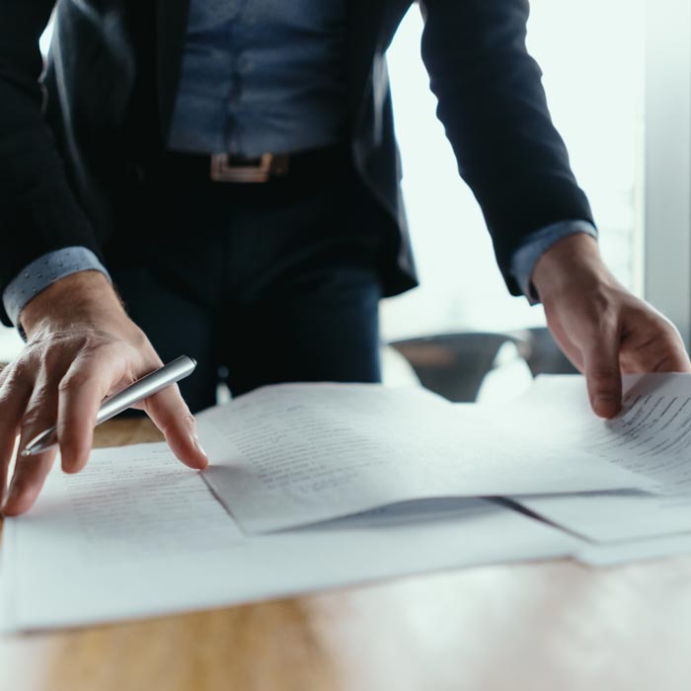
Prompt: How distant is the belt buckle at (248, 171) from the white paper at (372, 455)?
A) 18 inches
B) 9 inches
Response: A

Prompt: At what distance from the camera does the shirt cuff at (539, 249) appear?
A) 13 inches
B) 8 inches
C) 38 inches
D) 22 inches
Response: C

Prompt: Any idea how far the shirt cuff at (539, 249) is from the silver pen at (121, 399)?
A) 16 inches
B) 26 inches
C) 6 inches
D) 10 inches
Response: A

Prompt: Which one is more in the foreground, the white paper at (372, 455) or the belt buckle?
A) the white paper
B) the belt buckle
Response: A

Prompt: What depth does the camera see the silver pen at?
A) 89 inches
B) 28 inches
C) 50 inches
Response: B

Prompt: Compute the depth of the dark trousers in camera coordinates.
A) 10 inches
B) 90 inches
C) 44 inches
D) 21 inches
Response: C

